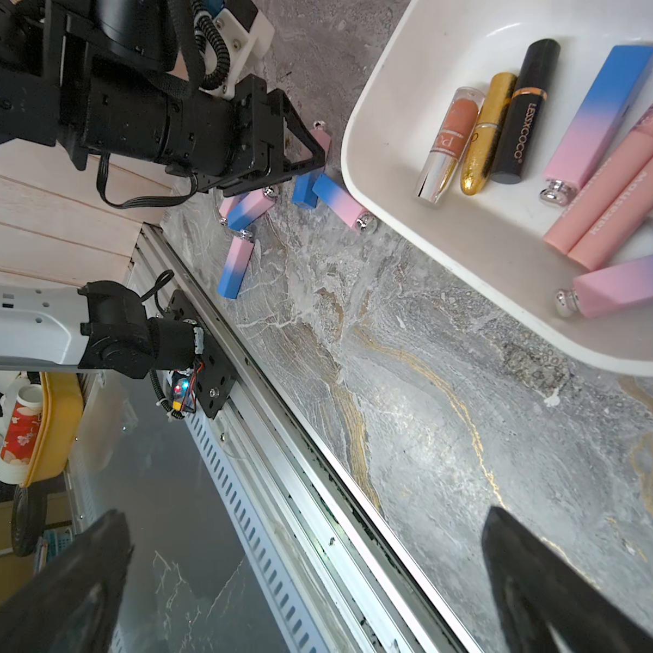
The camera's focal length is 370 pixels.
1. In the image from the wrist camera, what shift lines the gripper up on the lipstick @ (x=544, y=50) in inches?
right: 5.7 and up: 5.1
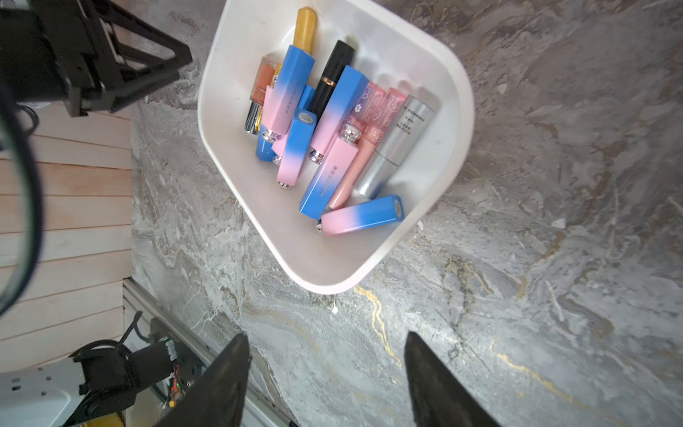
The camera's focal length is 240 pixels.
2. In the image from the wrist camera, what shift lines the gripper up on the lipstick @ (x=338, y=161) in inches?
right: 0.2 and up: 1.3
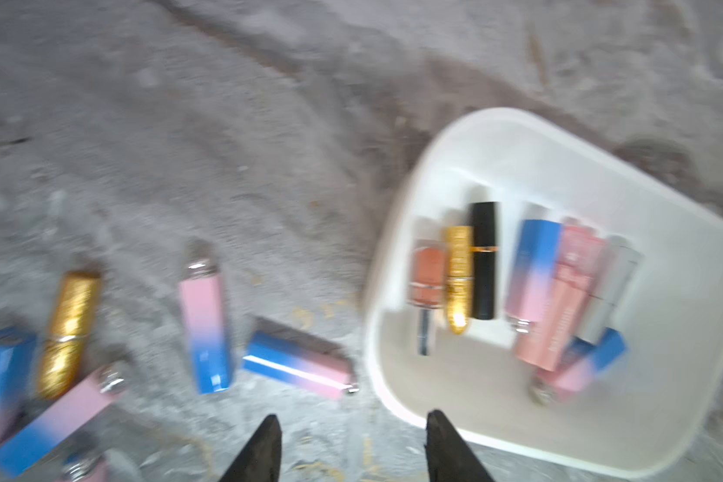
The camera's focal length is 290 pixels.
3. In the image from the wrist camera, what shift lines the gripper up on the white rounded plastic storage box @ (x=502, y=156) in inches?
right: 3.8 and up: 2.3
